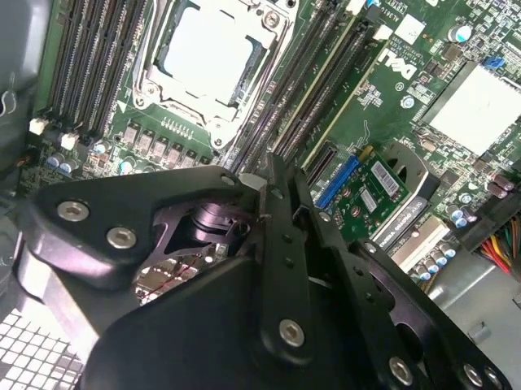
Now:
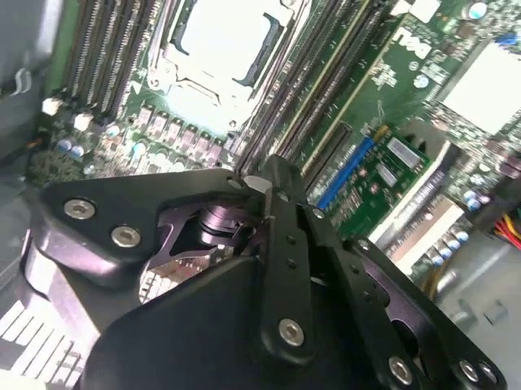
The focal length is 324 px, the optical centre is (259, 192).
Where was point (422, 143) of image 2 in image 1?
[402, 169]
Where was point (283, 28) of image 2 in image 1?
[266, 50]
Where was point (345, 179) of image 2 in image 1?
[331, 199]
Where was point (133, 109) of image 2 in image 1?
[119, 127]
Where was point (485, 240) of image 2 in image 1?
[471, 259]
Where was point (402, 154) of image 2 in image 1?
[383, 180]
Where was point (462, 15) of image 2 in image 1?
[448, 36]
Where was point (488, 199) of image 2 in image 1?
[475, 218]
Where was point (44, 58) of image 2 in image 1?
[29, 79]
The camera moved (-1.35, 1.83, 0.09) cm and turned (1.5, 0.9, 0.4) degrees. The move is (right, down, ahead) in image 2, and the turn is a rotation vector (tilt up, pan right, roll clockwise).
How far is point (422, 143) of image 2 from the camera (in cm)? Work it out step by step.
Same point in image 1: (402, 169)
Lens distortion: small
With the camera's turn undone = (402, 169) rotated by (-1.5, -0.9, -0.4) degrees = (396, 177)
Parallax in y = 177 - 143 = 34 px
Pixels from centre = 177 - 192 = -15 px
Depth = (focal length * move down - pixels from centre * move ahead) / parallax = (324 * 1.83 - (-15) * 0.09) / 34 = (592.92 - (-1.35)) / 34 = 594.27 / 34 = 17.5 cm
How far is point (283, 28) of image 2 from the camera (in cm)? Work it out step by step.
Same point in image 1: (266, 50)
Lens distortion: small
With the camera's turn undone = (266, 50) rotated by (-1.5, -0.9, -0.4) degrees = (260, 60)
Parallax in y = 60 - 28 = 32 px
Pixels from centre = 60 - 192 = -132 px
Depth = (focal length * move down - pixels from centre * move ahead) / parallax = (324 * 1.83 - (-132) * 0.09) / 32 = (592.92 - (-11.88)) / 32 = 604.8 / 32 = 18.9 cm
